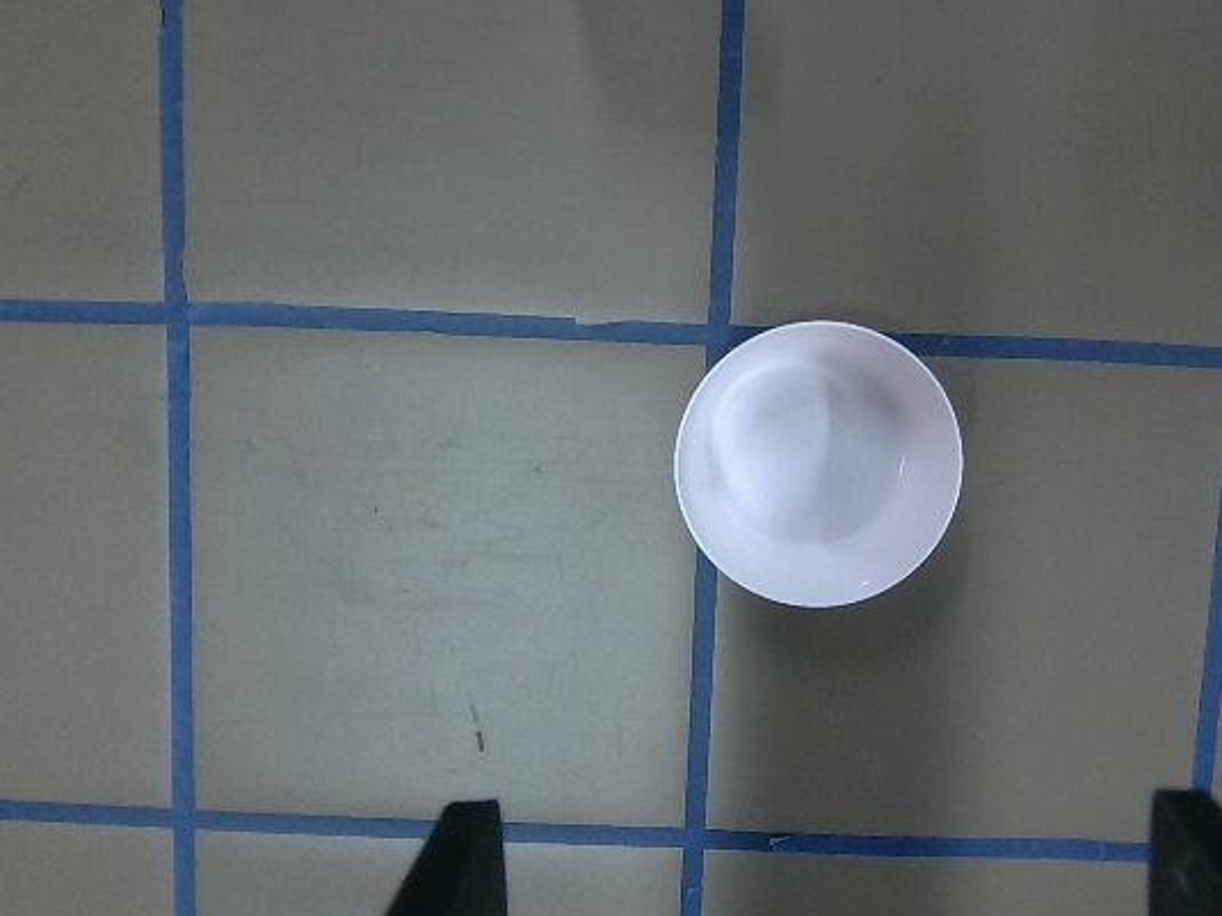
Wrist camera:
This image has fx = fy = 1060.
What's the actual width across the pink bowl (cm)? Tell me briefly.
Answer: The estimated width of the pink bowl is 12.0 centimeters.
